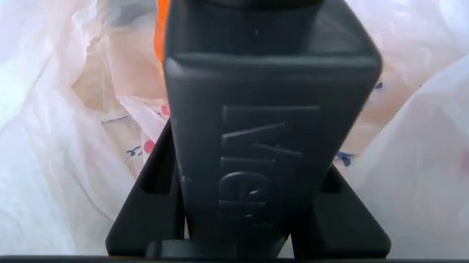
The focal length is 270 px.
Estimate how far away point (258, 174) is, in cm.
6.2
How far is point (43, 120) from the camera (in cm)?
14.5
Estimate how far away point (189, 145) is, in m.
0.06
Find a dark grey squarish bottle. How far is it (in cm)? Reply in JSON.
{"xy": [272, 59], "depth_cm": 4.3}
